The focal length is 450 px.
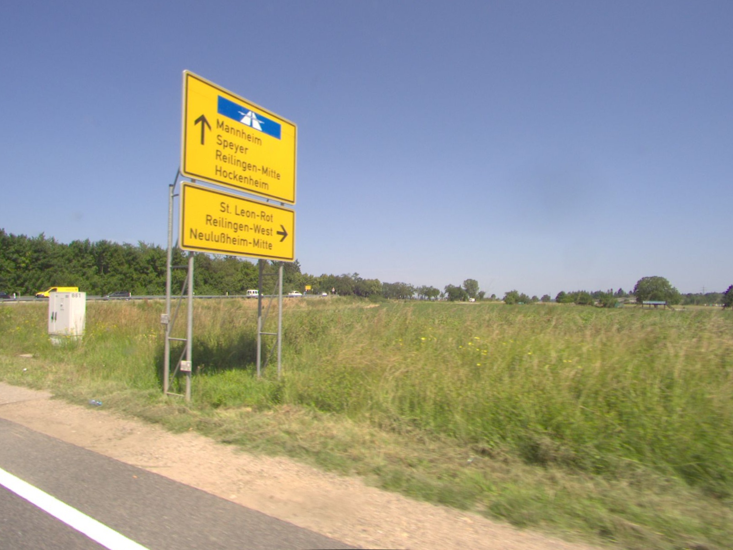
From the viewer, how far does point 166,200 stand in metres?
6.15

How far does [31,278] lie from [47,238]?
7.42 m

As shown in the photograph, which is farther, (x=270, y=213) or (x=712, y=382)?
(x=270, y=213)

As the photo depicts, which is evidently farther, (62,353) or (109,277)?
(109,277)

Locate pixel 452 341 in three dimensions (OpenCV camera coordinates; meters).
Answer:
(1.41, 1.05, 7.38)

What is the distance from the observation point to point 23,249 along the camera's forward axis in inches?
2634

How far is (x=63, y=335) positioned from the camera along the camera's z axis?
35.8 feet

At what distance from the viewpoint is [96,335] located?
11.5 metres

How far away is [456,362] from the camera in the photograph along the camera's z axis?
7.43 metres

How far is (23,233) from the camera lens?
68.6 m

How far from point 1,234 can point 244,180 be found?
79764 mm

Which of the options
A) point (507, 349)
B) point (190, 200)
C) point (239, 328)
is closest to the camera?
point (190, 200)

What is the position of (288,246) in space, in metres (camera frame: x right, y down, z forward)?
(-1.35, -0.47, 7.75)

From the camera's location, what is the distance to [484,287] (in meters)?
7.94

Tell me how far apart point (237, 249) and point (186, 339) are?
2.52m

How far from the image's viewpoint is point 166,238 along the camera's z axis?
19.9 ft

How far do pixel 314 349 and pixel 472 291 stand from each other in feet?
10.3

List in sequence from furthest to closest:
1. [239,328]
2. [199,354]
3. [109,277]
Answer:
[109,277]
[239,328]
[199,354]

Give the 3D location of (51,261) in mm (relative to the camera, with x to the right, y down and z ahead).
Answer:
(-49589, -2091, 69718)

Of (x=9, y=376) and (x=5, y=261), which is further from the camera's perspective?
(x=5, y=261)

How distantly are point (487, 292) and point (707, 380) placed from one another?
354 centimetres

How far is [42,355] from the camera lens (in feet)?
33.5

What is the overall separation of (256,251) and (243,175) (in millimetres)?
1135
